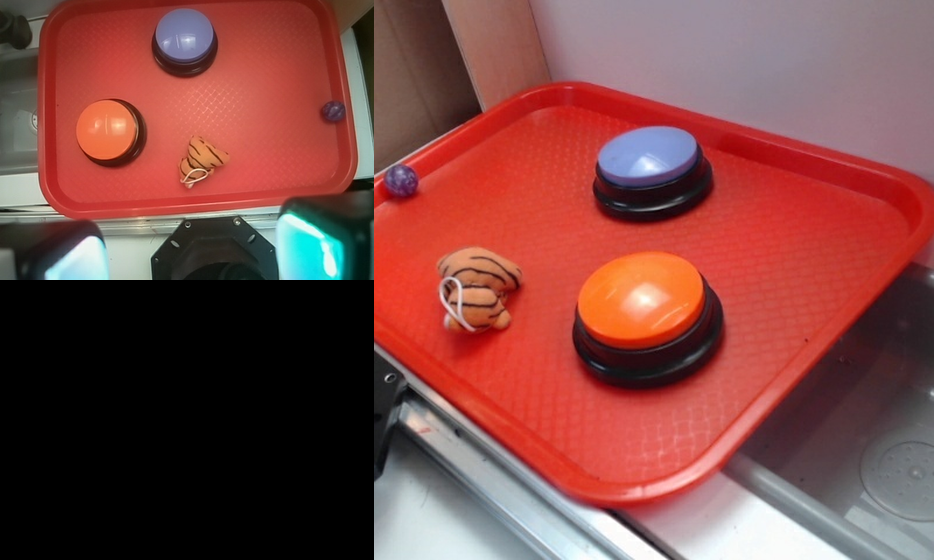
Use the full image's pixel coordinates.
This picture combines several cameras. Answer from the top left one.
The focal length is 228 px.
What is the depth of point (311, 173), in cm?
32.7
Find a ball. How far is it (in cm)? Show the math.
Pixel: (333, 111)
Endpoints: (321, 111), (345, 111)
Apparent span = 345 - 321 = 24 px
Physical span ~ 3.3 cm
Depth = focal length * physical span / apparent span = 228 * 3.3 / 24 = 31.3 cm
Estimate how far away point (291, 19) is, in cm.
34.9
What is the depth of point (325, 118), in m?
0.334
